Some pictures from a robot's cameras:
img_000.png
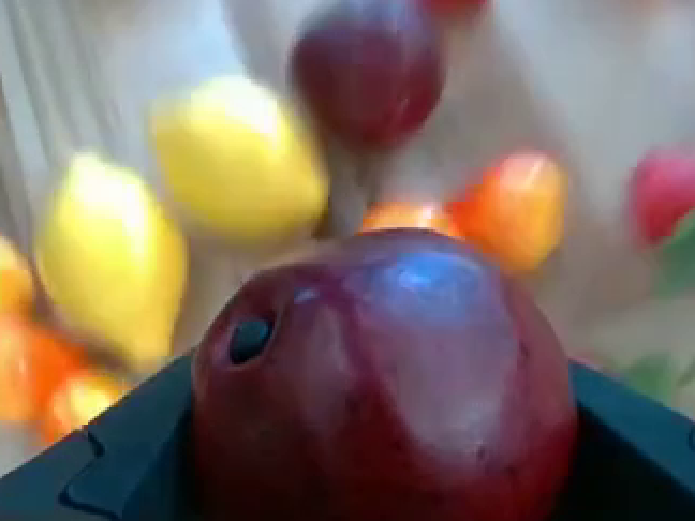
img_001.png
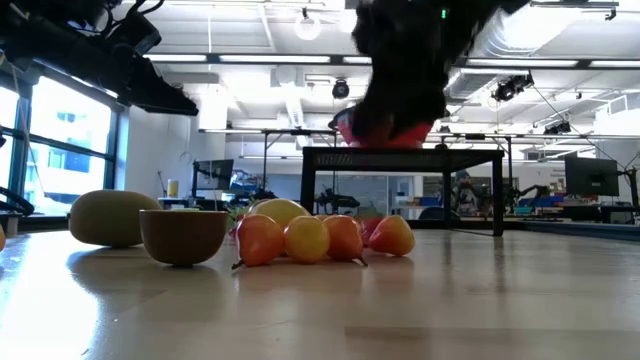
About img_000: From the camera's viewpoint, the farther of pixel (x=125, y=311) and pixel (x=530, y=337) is pixel (x=125, y=311).
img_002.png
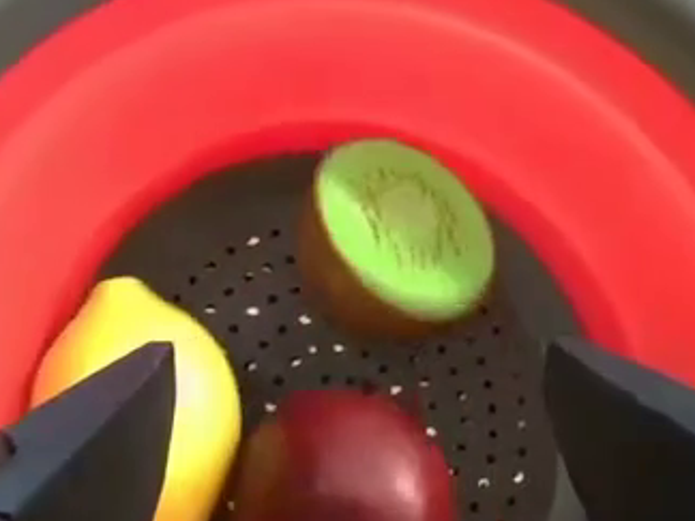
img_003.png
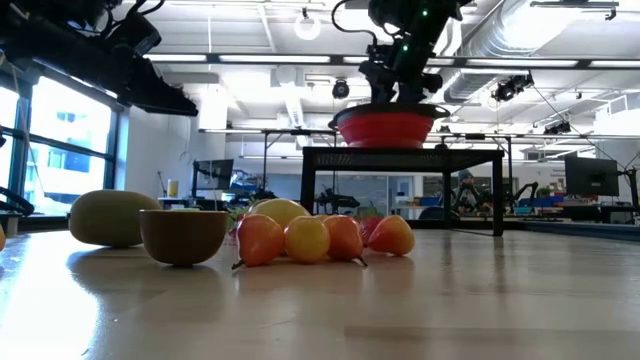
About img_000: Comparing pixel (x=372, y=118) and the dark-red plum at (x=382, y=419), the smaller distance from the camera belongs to the dark-red plum at (x=382, y=419).
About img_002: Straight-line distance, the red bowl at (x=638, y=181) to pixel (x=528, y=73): 3.5 centimetres.
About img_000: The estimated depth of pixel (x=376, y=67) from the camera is 19.6 centimetres.
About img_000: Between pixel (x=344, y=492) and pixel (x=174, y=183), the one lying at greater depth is pixel (x=174, y=183).
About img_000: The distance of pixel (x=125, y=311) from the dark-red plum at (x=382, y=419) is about 14.1 centimetres.
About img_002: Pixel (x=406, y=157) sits 17.3 centimetres from the camera.
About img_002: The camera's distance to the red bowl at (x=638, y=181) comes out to 16.4 centimetres.
